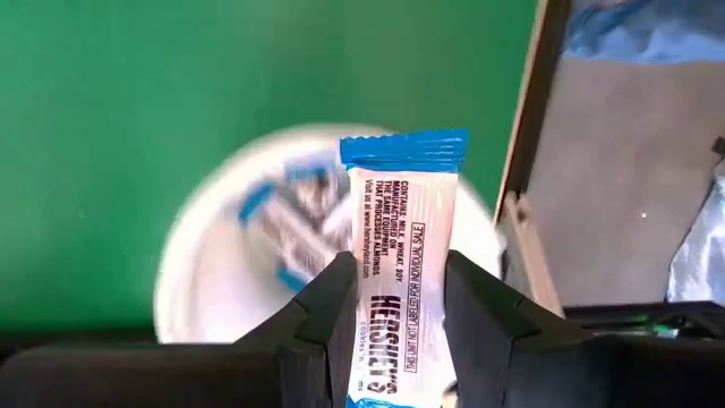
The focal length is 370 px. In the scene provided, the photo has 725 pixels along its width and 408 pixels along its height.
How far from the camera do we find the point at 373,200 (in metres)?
0.095

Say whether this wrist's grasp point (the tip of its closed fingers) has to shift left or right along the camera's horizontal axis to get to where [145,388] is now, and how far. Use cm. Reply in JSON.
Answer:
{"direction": "left", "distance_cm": 3.2}

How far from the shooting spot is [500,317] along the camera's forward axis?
0.218ft

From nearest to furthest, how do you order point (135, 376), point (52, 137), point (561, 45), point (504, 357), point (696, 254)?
point (135, 376) < point (504, 357) < point (52, 137) < point (561, 45) < point (696, 254)

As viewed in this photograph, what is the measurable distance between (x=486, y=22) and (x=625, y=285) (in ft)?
5.377

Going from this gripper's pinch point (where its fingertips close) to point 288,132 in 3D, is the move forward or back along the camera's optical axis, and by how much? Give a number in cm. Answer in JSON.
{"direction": "forward", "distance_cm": 13.3}

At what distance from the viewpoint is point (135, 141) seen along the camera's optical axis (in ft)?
0.740

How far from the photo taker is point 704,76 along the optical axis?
4.011ft

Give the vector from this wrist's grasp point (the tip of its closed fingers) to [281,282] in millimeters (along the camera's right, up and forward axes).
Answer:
(-64, -29, 125)

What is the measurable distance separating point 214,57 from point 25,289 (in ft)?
0.650

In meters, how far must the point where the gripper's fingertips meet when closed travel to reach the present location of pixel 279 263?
0.140

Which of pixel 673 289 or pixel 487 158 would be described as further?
pixel 673 289

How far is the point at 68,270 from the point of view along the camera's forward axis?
24.2 cm

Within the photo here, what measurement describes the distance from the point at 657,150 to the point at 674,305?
3.945ft

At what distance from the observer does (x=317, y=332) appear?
61mm

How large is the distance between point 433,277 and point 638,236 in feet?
5.492

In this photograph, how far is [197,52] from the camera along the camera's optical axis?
0.711ft

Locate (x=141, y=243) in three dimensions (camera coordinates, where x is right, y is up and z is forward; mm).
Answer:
(-151, -24, 246)

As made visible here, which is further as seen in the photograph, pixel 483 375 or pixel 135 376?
pixel 483 375

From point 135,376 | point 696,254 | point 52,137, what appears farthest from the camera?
point 696,254

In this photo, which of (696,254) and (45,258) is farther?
(696,254)

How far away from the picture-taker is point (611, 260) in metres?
1.419

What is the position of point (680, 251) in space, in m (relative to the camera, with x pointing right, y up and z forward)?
(1.300, -0.180, 1.497)

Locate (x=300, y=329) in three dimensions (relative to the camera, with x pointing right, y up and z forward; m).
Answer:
(-0.011, -0.021, 0.062)

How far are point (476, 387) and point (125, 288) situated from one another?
263 mm

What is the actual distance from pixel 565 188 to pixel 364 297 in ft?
4.446

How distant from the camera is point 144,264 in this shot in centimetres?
25.1
